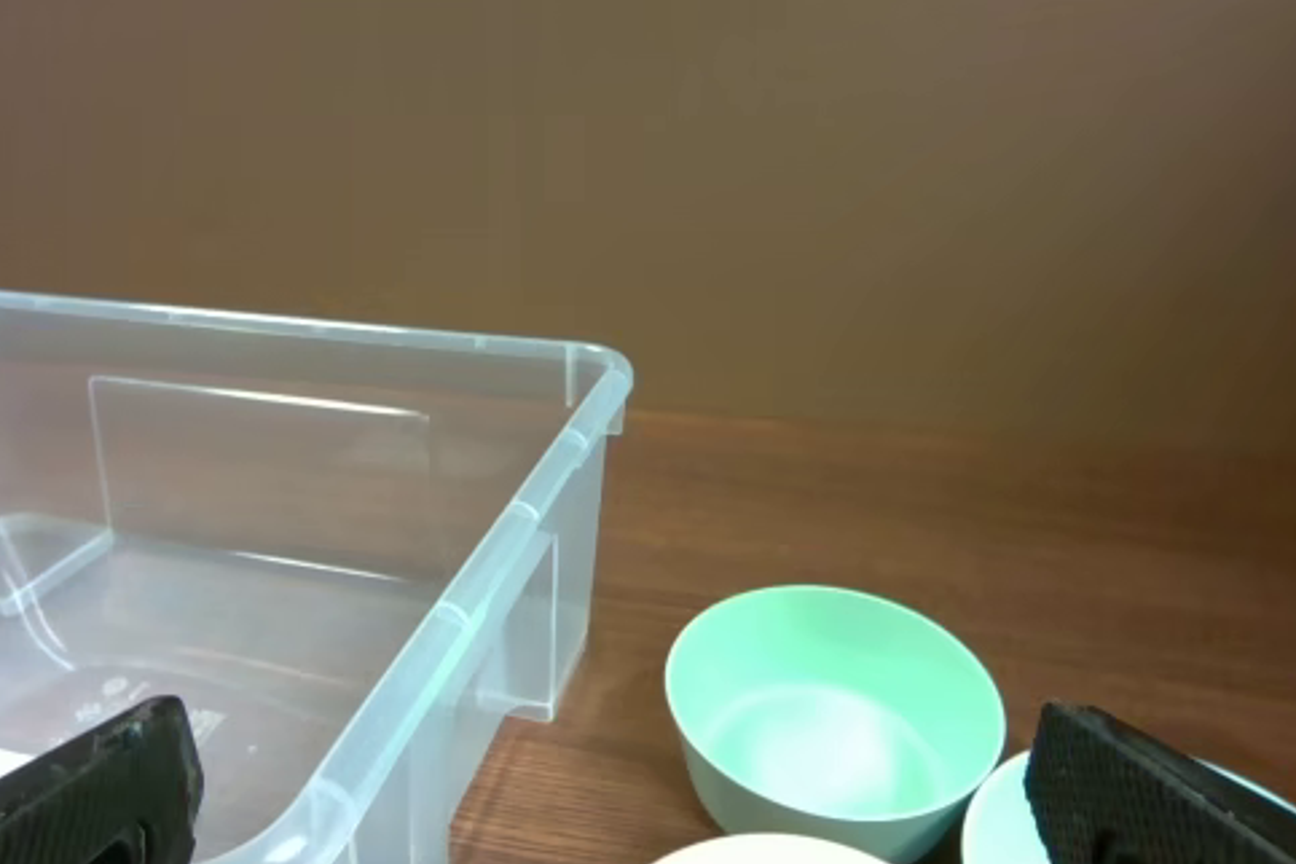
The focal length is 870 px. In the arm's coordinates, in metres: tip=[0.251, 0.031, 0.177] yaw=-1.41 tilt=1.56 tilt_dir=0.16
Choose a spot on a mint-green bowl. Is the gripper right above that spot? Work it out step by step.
Mint-green bowl: pixel (833, 696)
Where the gripper would land: below the picture
Offset right in the picture ≈ 0.084 m
Offset up in the picture ≈ 0.210 m
Picture right, in the arm's axes = (cos(yaw), sin(yaw)) = (cos(-1.41), sin(-1.41)) = (0.160, -0.987)
Picture up, in the arm's axes = (-sin(yaw), cos(yaw)) = (0.987, 0.160)
Move = offset right × picture right + offset up × picture up = 0.084 × (0.160, -0.987) + 0.210 × (0.987, 0.160) = (0.221, -0.049) m
New position = tip + move = (0.251, 0.031) + (0.221, -0.049) = (0.472, -0.018) m
Length of the move = √(0.221² + (-0.049)²) = 0.226 m
Lined up (within 0.02 m)? 0.226 ≥ 0.02, so no
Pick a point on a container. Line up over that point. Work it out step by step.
Container: pixel (242, 511)
Where the gripper would land: below the picture
Offset right in the picture ≈ -0.203 m
Offset up in the picture ≈ 0.314 m
Picture right, in the arm's axes = (cos(yaw), sin(yaw)) = (cos(-1.41), sin(-1.41)) = (0.160, -0.987)
Picture up, in the arm's axes = (-sin(yaw), cos(yaw)) = (0.987, 0.160)
Move = offset right × picture right + offset up × picture up = -0.203 × (0.160, -0.987) + 0.314 × (0.987, 0.160) = (0.277, 0.251) m
New position = tip + move = (0.251, 0.031) + (0.277, 0.251) = (0.528, 0.282) m
Length of the move = √(0.277² + 0.251²) = 0.374 m
Lined up before moving (within 0.02 m)? 0.374 ≥ 0.02, so no
